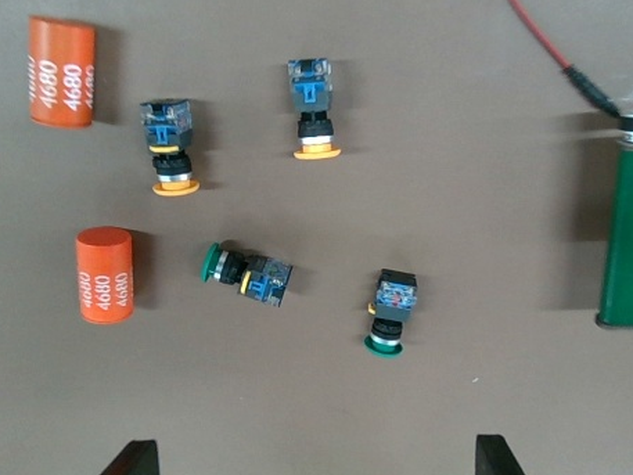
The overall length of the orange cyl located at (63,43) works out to 8 centimetres.
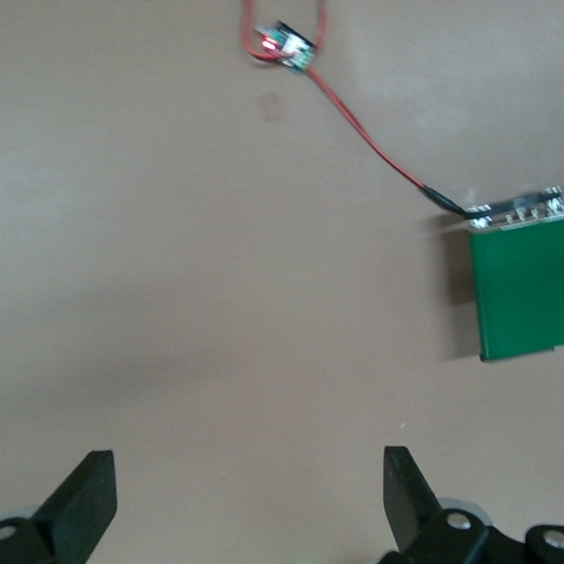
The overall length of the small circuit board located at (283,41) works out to 7 centimetres.
